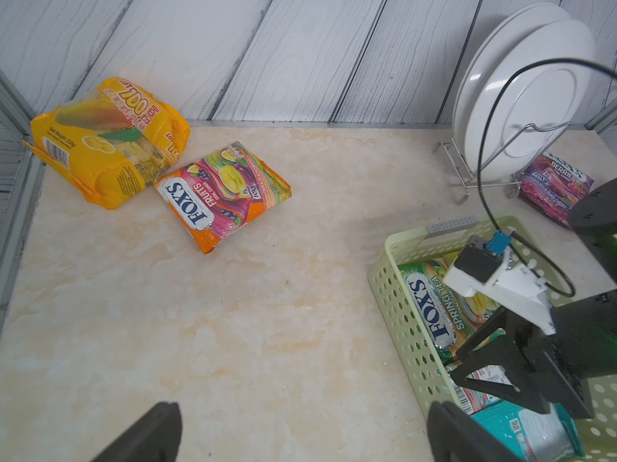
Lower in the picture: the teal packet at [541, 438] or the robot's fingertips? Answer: The teal packet at [541, 438] is lower in the picture.
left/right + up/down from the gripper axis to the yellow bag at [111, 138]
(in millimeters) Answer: The gripper should go 245 mm to the left and 57 mm up.
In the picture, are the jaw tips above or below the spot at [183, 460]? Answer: In the picture, the jaw tips are above the spot at [183, 460].
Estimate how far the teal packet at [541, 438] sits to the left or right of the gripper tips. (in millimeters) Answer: My estimate is 275 mm to the right.
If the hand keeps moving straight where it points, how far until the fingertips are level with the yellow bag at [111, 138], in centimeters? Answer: About 32.3 cm along the axis.
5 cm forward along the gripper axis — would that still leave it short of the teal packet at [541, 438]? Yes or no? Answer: Yes.
